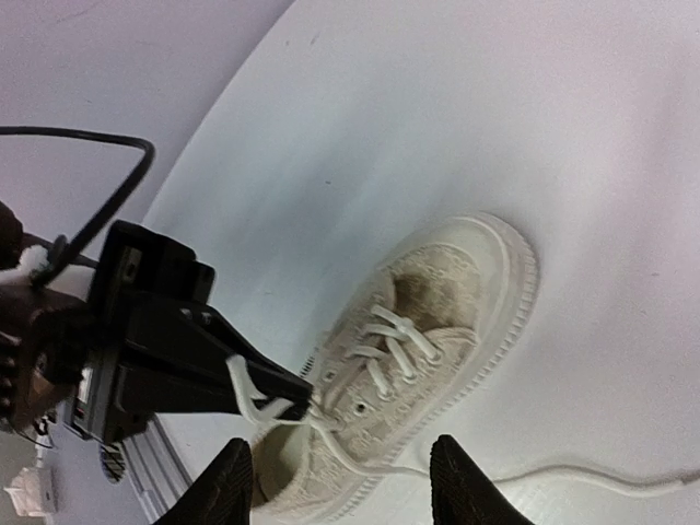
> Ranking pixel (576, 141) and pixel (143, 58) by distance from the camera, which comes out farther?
Pixel (143, 58).
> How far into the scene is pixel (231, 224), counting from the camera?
0.415m.
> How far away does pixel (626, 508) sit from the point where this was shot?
It's 0.140m away.
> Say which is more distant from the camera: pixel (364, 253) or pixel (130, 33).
Pixel (130, 33) is the farther one.
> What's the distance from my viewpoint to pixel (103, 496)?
0.403m or so.
